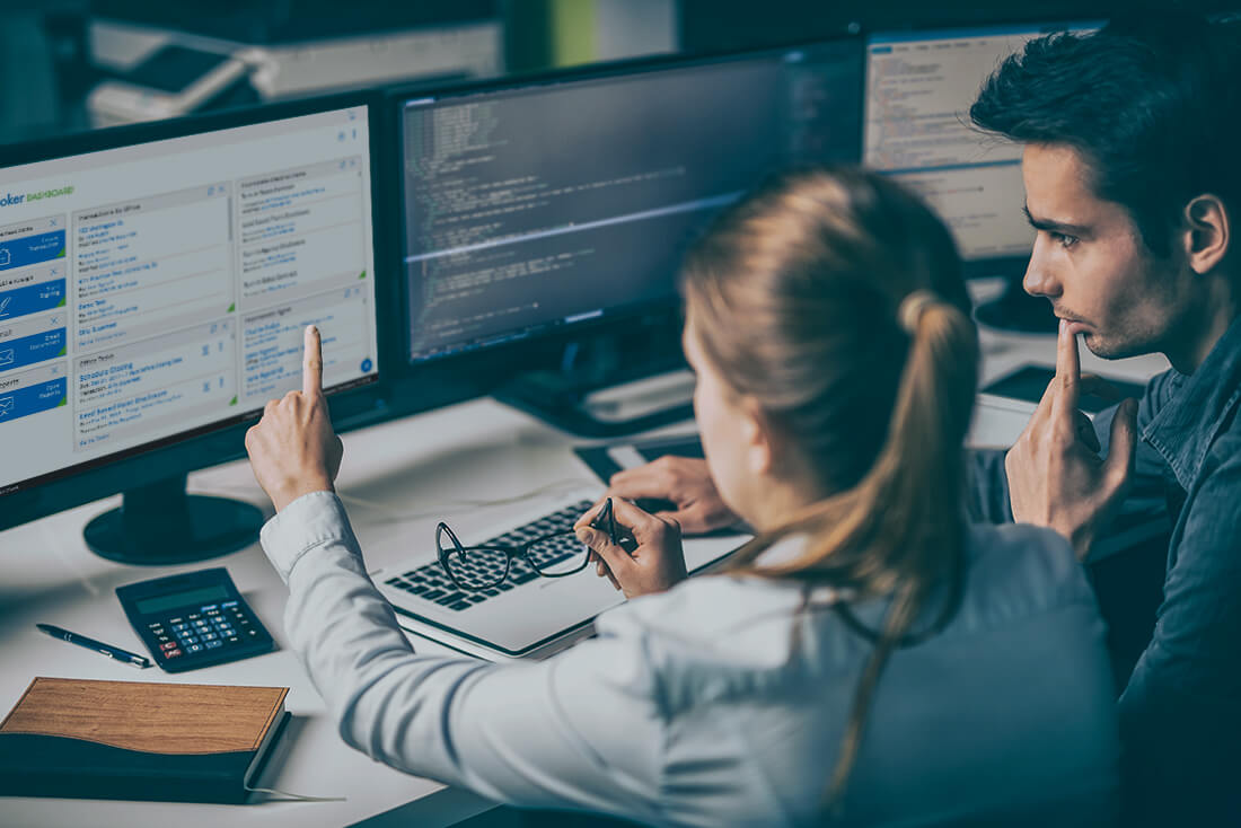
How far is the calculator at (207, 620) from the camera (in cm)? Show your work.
Edges: (116, 589), (277, 648)
Real size parallel to the image plane ~ 16.2 cm
Apparent size = sqrt((277 - 116)**2 + (648 - 589)**2) = 171 px
Focal length ~ 1290 px
Depth = focal length * real size / apparent size = 1290 * 16.2 / 171 = 122.2 cm
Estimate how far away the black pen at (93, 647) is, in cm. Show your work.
Edges: (36, 625), (151, 665)
Real size parallel to the image plane ~ 11.2 cm
Apparent size = sqrt((151 - 36)**2 + (665 - 625)**2) = 122 px
Depth = focal length * real size / apparent size = 1290 * 11.2 / 122 = 118.4 cm
